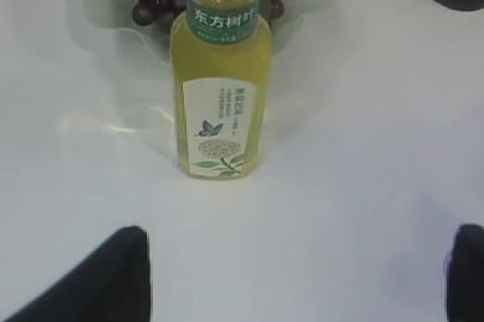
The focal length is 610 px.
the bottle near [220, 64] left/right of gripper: left
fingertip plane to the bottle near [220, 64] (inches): 9.3
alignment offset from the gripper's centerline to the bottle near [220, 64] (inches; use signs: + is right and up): [-1.7, -1.2]
